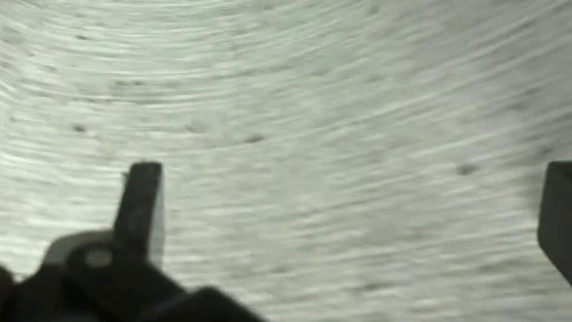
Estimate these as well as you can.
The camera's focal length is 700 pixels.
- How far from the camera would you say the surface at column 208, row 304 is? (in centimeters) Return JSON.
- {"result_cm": 9.8}
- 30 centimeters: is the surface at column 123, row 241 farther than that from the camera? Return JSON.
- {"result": false}
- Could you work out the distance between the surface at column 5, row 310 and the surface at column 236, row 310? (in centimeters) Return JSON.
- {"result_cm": 3.6}
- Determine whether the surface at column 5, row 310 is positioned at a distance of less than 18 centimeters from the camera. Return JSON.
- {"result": true}
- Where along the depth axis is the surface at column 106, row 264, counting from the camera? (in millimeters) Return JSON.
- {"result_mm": 113}
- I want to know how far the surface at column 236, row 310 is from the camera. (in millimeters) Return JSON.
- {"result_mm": 97}
